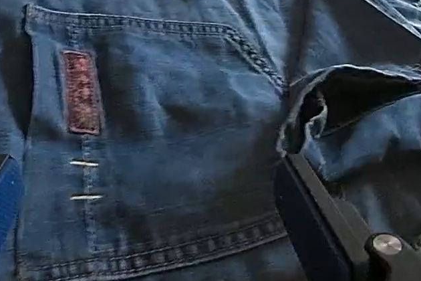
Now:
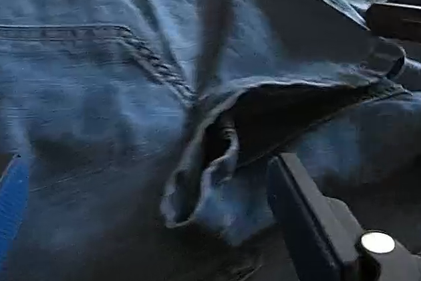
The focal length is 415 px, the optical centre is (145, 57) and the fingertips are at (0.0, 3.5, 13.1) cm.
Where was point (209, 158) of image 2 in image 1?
[308, 117]
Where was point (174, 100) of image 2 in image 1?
[270, 86]
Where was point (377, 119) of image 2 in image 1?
out of view
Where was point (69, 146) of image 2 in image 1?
[194, 111]
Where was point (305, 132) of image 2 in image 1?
[373, 111]
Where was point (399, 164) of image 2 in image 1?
out of view
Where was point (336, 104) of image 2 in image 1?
[398, 91]
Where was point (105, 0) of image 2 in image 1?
[212, 4]
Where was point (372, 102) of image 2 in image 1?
out of view
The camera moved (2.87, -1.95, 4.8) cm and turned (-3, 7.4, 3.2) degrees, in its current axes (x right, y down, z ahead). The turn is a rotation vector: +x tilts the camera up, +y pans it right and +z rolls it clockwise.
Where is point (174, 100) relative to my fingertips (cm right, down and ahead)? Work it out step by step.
Match in image 1: (270, 86)
Lens distortion: small
Corrected for the turn = (270, 86) rotated by (3, -7.4, -3.2) degrees = (214, 58)
Disparity in y = 58 - 100 = -42 px
Pixels from centre = 58 - 57 = 1 px
Depth = (focal length * move down - pixels from centre * move ahead) / disparity = (415 * (-1.95) - 1 * 4.8) / (-42) = (-809.25 - 4.8) / (-42) = -814.05 / (-42) = 19.4 cm
Right of the camera = (x - centre x) * depth / focal length = (174 - 145) * 19.4 / 415 = 1.4 cm
Down from the camera = (y - centre y) * depth / focal length = (100 - 57) * 19.4 / 415 = 2.0 cm
Offset = (right, down, depth) - fingertips = (1.4, 2.0, 19.4) - (0.0, 3.5, 13.1) = (1.4, -1.5, 6.3) cm
Between the fingers? no
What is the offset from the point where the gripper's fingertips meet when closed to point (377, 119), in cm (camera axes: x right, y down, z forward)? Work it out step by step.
Match in image 1: out of view, so can't triangulate
Depth ~ 15.6 cm
Right of the camera ~ 9.9 cm
Down from the camera ~ 2.7 cm
Offset = (right, down, depth) - fingertips = (9.9, 2.7, 15.6) - (0.0, 3.5, 13.1) = (9.9, -0.8, 2.5) cm
Between the fingers? no
